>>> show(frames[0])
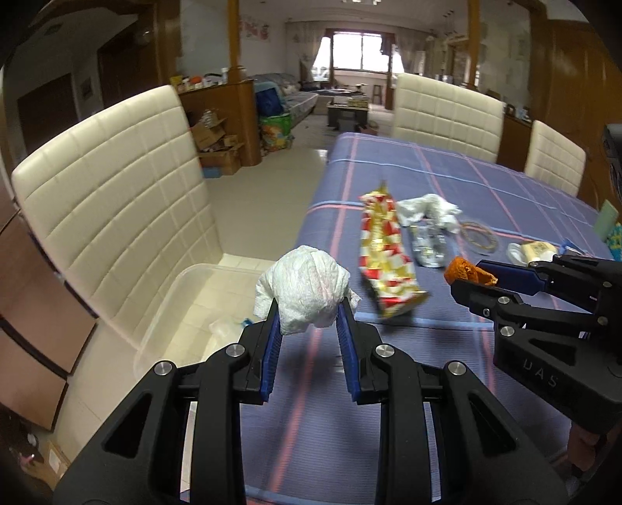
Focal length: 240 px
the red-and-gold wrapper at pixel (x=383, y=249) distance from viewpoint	234 millimeters
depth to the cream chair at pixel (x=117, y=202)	312 millimeters
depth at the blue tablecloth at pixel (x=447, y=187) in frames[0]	377 millimeters
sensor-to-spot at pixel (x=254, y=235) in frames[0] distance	1476 millimeters
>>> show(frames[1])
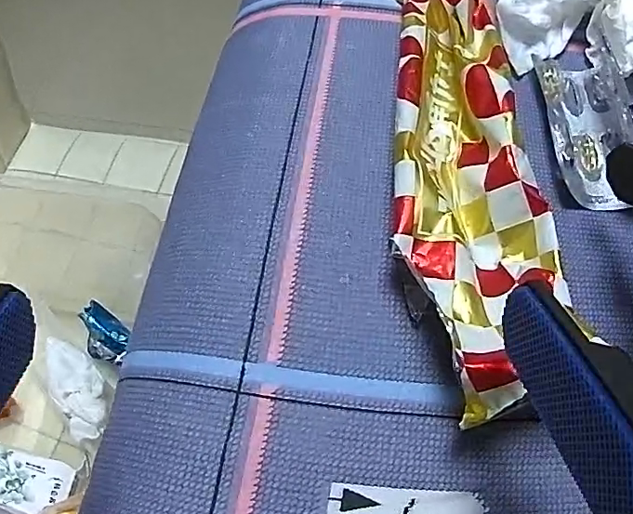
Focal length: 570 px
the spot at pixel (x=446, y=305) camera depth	148 millimeters
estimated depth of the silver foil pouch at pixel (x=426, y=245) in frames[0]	245 millimeters
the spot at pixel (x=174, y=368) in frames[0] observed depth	64 millimeters
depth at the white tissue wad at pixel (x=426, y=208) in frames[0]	292 millimeters
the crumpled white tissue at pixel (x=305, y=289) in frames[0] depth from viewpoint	112 millimeters
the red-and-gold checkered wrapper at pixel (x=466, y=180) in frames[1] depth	175 millimeters
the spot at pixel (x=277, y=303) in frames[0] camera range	114 millimeters
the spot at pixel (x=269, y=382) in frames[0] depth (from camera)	71 millimeters
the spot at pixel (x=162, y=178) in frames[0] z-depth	405 millimeters
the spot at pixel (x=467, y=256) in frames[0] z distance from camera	247 millimeters
